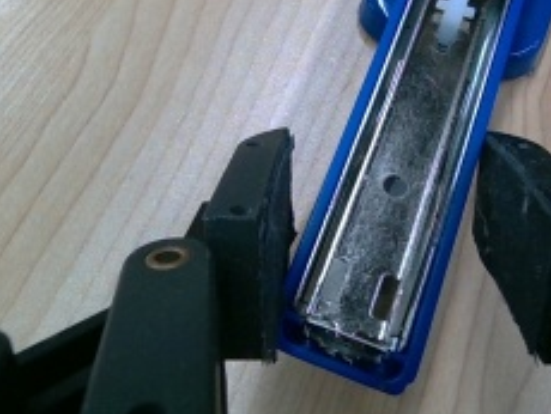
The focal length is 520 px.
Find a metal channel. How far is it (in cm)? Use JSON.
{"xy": [372, 252], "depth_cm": 9.7}
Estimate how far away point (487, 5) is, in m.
0.12
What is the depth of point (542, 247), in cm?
7.6
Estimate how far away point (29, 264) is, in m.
0.12
